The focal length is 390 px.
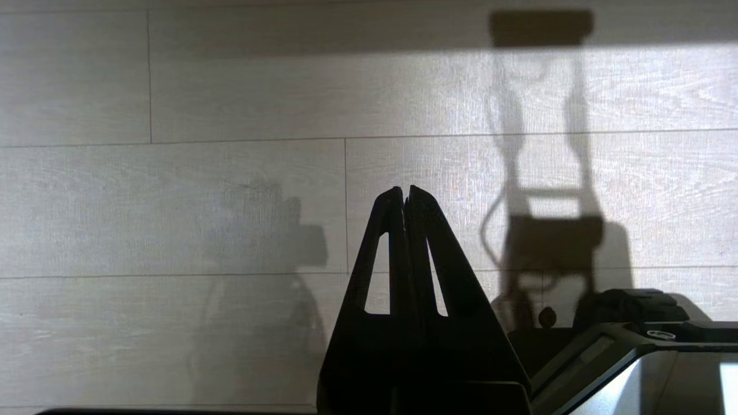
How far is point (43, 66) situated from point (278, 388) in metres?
0.592

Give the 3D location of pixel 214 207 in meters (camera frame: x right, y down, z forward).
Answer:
(-0.227, 0.000, 0.574)

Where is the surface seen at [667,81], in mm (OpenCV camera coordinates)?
(421, -177, 547)

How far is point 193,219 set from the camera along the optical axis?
0.575m

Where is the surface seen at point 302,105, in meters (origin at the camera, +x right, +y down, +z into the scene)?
(-0.095, -0.147, 0.567)

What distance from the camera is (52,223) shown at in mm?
586

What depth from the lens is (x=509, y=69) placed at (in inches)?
21.86

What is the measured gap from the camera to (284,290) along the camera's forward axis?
57.1 cm

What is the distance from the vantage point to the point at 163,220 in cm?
57.8

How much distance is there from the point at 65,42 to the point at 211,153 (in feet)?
0.891

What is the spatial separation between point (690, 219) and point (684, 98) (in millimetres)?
171

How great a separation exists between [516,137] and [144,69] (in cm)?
55.0

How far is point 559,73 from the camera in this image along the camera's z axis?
0.553 meters

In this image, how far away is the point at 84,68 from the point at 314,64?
13.49 inches

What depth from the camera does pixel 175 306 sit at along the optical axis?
579 millimetres

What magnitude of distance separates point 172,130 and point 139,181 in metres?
0.090

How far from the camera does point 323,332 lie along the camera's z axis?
0.570m

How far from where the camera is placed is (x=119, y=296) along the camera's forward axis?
1.913 feet
